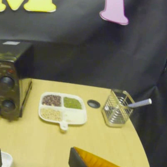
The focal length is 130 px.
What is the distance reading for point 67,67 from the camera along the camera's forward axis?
0.69m

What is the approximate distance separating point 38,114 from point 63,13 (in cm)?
53.7

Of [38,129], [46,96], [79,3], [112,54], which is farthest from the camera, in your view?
[112,54]

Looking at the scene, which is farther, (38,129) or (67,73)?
(67,73)

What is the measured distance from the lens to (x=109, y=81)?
0.78 meters

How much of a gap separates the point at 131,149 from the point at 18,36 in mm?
701

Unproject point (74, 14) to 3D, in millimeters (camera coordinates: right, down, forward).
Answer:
(-8, -385, 573)

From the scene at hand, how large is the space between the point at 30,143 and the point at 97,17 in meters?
0.68

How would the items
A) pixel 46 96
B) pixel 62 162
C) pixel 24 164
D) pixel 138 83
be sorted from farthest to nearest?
pixel 138 83
pixel 46 96
pixel 62 162
pixel 24 164

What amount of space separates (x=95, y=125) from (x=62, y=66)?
15.42 inches

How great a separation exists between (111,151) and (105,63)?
1.713 ft

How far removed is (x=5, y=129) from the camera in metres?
0.29

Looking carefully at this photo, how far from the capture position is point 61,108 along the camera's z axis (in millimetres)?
427

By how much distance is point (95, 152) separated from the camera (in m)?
0.31

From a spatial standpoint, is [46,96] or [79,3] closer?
[46,96]

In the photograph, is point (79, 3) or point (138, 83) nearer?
point (79, 3)

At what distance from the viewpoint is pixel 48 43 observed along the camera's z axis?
0.61 metres

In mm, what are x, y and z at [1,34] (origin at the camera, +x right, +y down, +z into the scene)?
(-370, -294, 523)

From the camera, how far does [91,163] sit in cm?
10.4

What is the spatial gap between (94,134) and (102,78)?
1.462ft

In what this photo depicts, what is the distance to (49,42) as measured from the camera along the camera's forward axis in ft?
2.00

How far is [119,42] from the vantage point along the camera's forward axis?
27.04 inches

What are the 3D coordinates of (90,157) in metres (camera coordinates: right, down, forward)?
(0.013, 0.083, 0.116)
